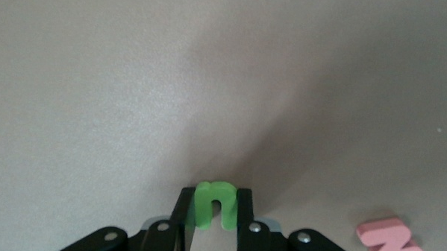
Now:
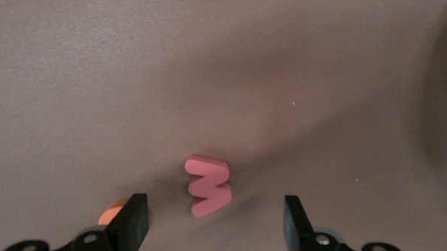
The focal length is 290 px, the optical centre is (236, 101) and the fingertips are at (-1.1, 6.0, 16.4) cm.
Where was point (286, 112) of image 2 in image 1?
[435, 143]
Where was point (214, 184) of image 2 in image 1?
[399, 246]
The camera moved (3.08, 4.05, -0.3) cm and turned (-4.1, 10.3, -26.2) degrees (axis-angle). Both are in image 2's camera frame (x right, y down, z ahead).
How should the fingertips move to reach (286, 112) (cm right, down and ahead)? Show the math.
Same point in image 1: (435, 143)
Lens distortion: small
Corrected for the turn = (435, 143) rotated by (4.1, -10.3, 26.2) degrees = (336, 184)
Shift in y = 184 - 112 = 72 px
Pixels from centre = 184 - 101 = 83 px
Depth = (focal length × move down - pixels from centre × move ahead) / shift = (290 × 4.05 - 83 × (-0.3)) / 72 = (1174.5 - (-24.9)) / 72 = 1199.4 / 72 = 16.7 cm
Right of the camera = (x - centre x) × depth / focal length = (286 - 236) × 16.7 / 290 = 2.9 cm
Down from the camera = (y - centre y) × depth / focal length = (112 - 101) × 16.7 / 290 = 0.6 cm
From the fingertips = (right, down, depth) - fingertips = (2.9, 0.6, 16.7) - (-1.1, 6.0, 16.4) = (4.0, -5.4, 0.3) cm
Would the fingertips close on that exact spot? no
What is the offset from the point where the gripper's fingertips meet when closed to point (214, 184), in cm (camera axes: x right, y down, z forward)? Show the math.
Same point in image 1: (399, 246)
Lens distortion: small
Corrected for the turn = (399, 246) rotated by (4.1, -10.3, 26.2) degrees = (267, 254)
Shift in y = 254 - 184 = 70 px
Pixels from centre = 254 - 101 = 153 px
Depth = (focal length × move down - pixels from centre × move ahead) / shift = (290 × 4.05 - 153 × (-0.3)) / 70 = (1174.5 - (-45.9)) / 70 = 1220.4 / 70 = 17.4 cm
Right of the camera = (x - centre x) × depth / focal length = (214 - 236) × 17.4 / 290 = -1.3 cm
Down from the camera = (y - centre y) × depth / focal length = (184 - 101) × 17.4 / 290 = 5.0 cm
From the fingertips = (right, down, depth) - fingertips = (-1.3, 5.0, 17.4) - (-1.1, 6.0, 16.4) = (-0.2, -1.0, 1.0) cm
Would the fingertips close on that exact spot? maybe
